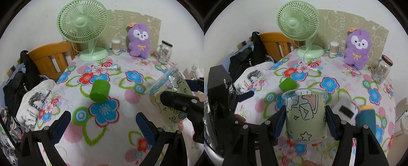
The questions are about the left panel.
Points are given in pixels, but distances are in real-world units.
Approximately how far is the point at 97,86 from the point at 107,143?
5.79 inches

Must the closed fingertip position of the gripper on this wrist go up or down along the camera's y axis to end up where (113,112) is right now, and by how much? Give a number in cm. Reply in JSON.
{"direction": "down", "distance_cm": 2.8}

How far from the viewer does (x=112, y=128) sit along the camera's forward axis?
17.5cm

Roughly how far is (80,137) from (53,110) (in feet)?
0.415

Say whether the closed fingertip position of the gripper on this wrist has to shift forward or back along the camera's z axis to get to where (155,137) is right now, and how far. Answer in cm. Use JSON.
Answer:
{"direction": "back", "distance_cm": 7.6}

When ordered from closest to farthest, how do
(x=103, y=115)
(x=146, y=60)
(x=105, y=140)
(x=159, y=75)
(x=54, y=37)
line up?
1. (x=105, y=140)
2. (x=103, y=115)
3. (x=159, y=75)
4. (x=146, y=60)
5. (x=54, y=37)

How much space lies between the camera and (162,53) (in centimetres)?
31.4

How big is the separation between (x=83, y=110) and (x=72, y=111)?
0.106ft

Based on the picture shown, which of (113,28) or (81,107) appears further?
(113,28)

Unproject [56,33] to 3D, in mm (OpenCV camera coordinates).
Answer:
(-340, -413, 391)

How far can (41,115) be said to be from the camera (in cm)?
19.7

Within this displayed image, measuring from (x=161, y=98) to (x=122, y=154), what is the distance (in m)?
0.149

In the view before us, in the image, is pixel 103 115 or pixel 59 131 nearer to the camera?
pixel 59 131

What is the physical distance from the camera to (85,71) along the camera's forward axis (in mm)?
331

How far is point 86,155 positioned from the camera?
13.1 cm

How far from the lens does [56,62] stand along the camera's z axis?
1.923 feet

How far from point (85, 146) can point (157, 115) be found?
0.698 feet

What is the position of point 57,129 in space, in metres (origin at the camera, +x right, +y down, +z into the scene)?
(-0.050, 0.045, 0.068)

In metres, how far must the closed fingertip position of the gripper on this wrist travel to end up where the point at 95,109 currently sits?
0.086

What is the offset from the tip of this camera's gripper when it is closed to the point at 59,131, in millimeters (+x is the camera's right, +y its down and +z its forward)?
(-50, 13, -61)

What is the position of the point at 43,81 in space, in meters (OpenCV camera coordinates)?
(-0.460, -0.059, 0.483)

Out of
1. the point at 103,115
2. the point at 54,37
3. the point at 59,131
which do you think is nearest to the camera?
the point at 59,131

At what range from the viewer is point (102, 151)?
13.7 centimetres

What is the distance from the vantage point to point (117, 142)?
0.495ft

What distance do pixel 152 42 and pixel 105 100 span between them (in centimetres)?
51.9

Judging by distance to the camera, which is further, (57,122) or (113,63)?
(113,63)

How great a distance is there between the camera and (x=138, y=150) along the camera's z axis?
0.127 meters
